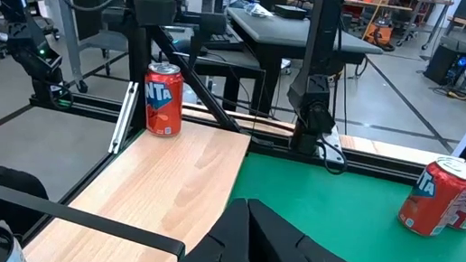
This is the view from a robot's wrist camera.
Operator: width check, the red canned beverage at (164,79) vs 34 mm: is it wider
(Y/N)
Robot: Y
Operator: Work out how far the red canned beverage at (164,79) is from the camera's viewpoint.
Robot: Depth: 48.2 cm.
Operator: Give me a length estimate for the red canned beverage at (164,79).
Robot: Around 12.6 cm long.
